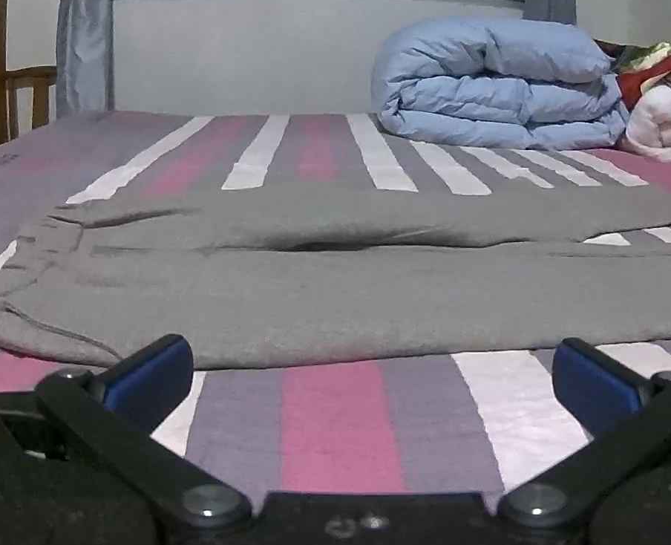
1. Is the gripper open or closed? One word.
Open
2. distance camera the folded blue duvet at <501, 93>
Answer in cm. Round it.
Approximately 105 cm.
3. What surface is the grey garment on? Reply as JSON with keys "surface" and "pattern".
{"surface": "bed", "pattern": "striped"}
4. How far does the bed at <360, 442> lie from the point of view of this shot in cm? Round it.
Approximately 26 cm.
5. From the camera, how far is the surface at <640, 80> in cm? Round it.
Approximately 102 cm.
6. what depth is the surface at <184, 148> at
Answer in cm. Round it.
Approximately 98 cm.
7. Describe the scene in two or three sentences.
A pair of grey trousers or a similar long grey garment lies across a bed with a pink, purple-grey and white striped sheet. A puffy light blue quilt sits at the back right, next to some other bedding or fabric. Black gripper jaws with blue pads are open in the foreground.
